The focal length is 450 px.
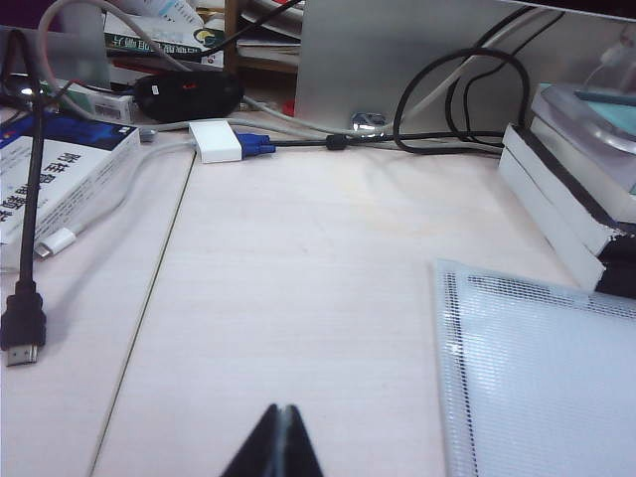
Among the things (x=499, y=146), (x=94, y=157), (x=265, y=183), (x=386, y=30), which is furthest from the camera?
(x=499, y=146)

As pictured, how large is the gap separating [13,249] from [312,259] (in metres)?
0.189

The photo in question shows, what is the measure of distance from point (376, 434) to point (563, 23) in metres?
0.432

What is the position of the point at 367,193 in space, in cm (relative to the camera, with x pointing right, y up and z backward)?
(3.8, 4.4, -42.3)

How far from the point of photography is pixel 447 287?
0.329 metres

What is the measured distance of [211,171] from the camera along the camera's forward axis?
412 millimetres

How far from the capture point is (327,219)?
37.7 centimetres

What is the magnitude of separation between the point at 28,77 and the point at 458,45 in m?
0.414

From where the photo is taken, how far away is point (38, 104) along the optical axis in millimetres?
358

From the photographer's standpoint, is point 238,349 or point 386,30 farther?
point 386,30

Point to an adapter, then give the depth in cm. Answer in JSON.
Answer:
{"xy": [220, 142], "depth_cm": 43.0}

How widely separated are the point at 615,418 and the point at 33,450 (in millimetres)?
299

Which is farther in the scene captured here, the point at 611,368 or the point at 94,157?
the point at 94,157

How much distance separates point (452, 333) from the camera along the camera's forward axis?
29.2 cm

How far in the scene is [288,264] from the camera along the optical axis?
32.4 cm

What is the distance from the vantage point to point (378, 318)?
294 mm

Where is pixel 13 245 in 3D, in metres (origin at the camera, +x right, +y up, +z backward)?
(-0.190, -0.004, -0.276)

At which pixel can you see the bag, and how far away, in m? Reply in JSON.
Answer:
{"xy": [542, 382], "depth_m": 0.270}

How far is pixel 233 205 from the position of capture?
0.374 meters
